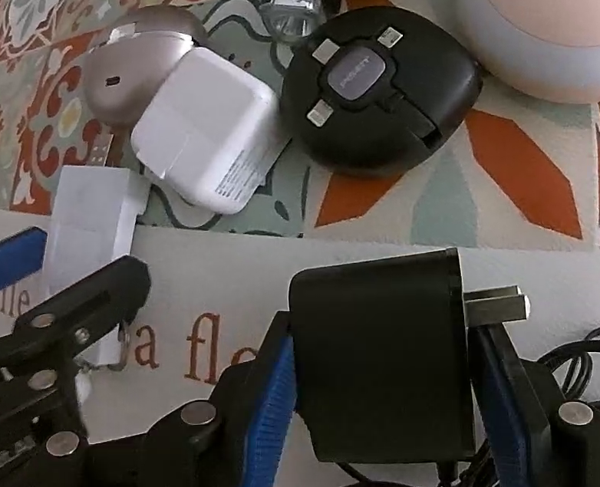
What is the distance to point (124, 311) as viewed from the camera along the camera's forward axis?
15.4 centimetres

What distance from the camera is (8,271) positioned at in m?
0.174

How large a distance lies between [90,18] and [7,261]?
0.142m

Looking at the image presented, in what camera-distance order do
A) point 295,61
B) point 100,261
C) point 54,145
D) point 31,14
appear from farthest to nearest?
point 31,14
point 54,145
point 100,261
point 295,61

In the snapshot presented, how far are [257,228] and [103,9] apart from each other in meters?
0.165

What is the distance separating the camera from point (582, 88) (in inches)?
4.22

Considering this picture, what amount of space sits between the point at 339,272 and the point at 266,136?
0.057 m

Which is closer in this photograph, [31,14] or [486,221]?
[486,221]

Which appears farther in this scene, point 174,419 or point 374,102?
point 374,102

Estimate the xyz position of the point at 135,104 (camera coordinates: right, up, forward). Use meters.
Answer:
(-0.064, 0.051, 0.167)

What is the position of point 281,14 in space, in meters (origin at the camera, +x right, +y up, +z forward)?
(-0.008, 0.075, 0.145)

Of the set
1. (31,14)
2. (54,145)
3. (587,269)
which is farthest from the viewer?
(31,14)

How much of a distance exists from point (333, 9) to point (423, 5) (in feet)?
0.107

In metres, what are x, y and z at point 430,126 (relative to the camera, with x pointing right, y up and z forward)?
(0.035, 0.031, 0.121)

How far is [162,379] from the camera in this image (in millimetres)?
175

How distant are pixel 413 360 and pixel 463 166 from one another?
6.7cm

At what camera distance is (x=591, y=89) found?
0.349 feet

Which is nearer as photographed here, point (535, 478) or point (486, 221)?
point (535, 478)

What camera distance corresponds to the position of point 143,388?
0.179 metres

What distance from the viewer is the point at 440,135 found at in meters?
0.126

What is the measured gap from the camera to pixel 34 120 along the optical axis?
23.4cm

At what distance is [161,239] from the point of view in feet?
0.596

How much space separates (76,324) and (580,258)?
0.148 metres
